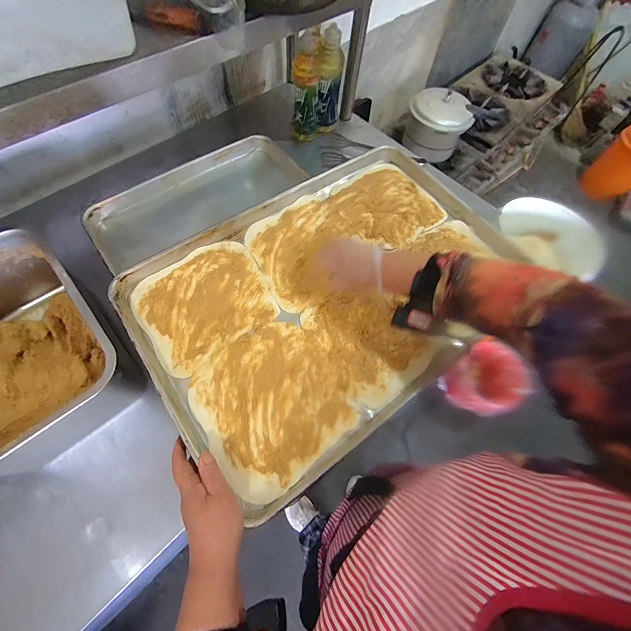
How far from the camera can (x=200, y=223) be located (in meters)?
0.584

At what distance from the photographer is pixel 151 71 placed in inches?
28.35

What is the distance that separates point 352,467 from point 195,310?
1.090m

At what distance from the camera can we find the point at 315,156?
0.810 m

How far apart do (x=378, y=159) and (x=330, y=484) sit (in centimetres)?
119.3

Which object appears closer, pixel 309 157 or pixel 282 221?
pixel 282 221

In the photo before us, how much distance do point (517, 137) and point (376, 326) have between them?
6.441 feet

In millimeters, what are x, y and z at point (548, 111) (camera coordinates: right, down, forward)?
(1447, -1266, 1826)

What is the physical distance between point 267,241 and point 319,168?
390mm

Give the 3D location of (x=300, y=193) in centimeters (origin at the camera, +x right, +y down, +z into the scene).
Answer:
(-2.8, -22.9, 55.3)

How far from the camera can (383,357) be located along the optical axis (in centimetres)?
43.9

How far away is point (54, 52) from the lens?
1.262 ft

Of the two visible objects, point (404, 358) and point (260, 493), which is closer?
point (260, 493)

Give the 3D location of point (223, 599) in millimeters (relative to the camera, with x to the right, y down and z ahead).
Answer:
(-87, 268, 278)

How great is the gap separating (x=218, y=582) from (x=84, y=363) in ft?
1.281

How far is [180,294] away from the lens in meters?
0.464

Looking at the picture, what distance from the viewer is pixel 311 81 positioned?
28.84 inches

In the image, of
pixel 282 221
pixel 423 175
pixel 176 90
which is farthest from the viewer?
pixel 176 90

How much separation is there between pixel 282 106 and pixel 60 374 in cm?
92.7

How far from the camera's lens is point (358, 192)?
1.911 ft

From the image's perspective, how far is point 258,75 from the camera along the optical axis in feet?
3.055

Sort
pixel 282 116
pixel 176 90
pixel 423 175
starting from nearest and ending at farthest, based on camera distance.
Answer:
1. pixel 423 175
2. pixel 176 90
3. pixel 282 116

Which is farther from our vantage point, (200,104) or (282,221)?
(200,104)
